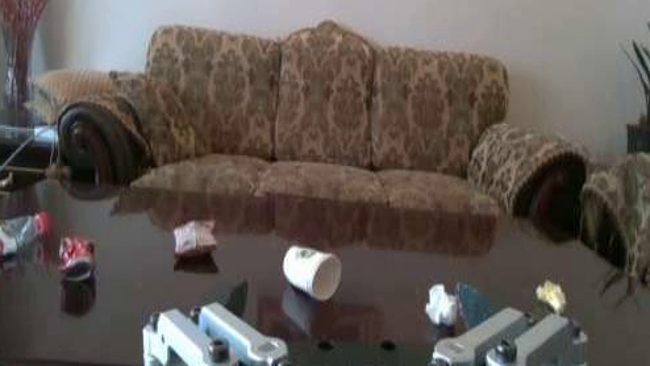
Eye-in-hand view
Work out how long the cup near 313,270 is. Roughly is fine. 12cm.
Tell me the distance between the camera and the cup near 313,270. Roughly is fine. 80cm.
